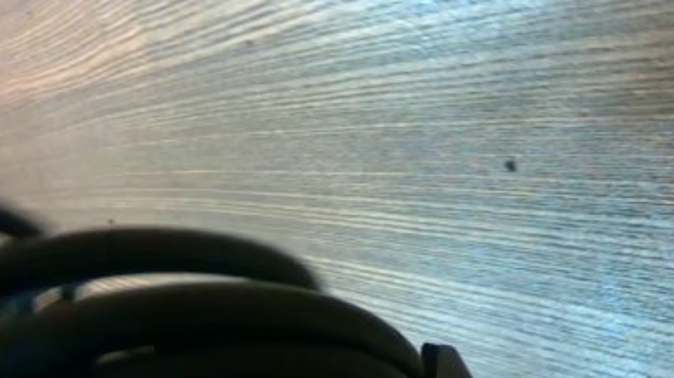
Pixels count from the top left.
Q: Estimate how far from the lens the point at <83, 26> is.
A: I'd estimate 0.294 m.
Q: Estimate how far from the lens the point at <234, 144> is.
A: I'd estimate 0.232 m.
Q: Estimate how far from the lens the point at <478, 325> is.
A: I'd estimate 0.171 m.
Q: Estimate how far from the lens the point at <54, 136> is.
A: I'd estimate 0.389 m.
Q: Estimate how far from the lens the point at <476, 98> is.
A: I'd estimate 0.140 m.
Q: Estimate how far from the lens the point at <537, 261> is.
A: I'd estimate 0.145 m.
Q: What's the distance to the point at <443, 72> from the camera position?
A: Depth: 0.145 m.
